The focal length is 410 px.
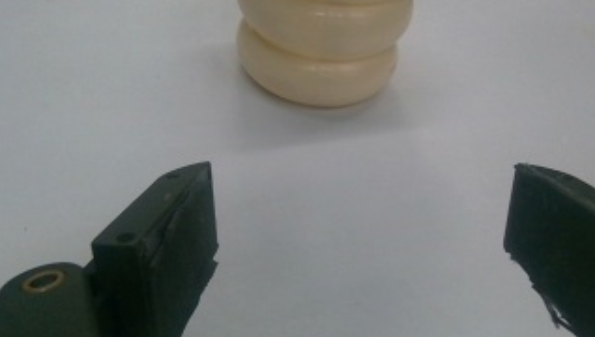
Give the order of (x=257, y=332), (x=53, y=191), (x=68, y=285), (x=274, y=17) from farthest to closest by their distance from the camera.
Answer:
(x=274, y=17) → (x=53, y=191) → (x=257, y=332) → (x=68, y=285)

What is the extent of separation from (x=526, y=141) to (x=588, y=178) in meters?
0.040

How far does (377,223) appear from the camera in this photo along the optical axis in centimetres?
18.9

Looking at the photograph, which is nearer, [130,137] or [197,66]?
[130,137]

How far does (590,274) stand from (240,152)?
16.6 centimetres

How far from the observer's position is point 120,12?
0.299m

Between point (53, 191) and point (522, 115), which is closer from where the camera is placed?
point (53, 191)

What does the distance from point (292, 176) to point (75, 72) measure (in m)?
0.148

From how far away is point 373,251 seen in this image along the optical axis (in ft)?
0.584

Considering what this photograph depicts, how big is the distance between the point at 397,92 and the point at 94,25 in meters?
0.210

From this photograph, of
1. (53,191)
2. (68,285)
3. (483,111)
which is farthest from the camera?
(483,111)

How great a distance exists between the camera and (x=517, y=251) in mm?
92

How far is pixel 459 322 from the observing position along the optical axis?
158 mm

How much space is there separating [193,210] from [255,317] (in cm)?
8.4

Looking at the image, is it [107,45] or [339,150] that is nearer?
[339,150]

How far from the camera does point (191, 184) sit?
0.087m

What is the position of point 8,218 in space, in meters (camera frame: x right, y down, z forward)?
(-0.121, 0.021, 0.174)

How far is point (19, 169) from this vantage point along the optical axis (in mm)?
193

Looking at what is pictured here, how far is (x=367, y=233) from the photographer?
185 mm

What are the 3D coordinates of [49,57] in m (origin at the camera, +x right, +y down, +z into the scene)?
(-0.150, -0.068, 0.254)

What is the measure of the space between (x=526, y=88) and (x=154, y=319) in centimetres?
30.3

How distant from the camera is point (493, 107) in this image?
267 mm

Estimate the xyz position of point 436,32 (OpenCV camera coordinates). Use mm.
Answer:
(116, -113, 334)
